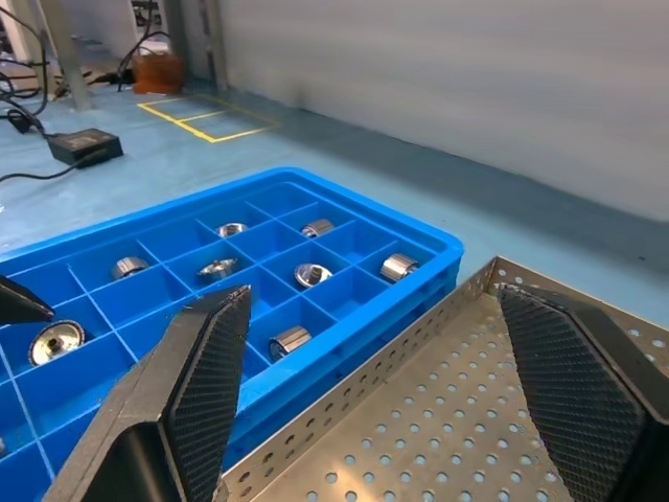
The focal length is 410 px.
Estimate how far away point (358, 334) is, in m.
0.265
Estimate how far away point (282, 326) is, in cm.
29.3
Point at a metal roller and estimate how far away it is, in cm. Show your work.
Location: (282, 340)
Edges: (269, 353), (305, 330)
Span in pixels = sqrt((305 - 269)^2 + (353 - 330)^2) = 43 px
True span ≈ 3.0 cm
Depth = focal length * true span / span in pixels = 410 * 3.0 / 43 = 28.6 cm
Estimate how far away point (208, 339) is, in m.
0.073
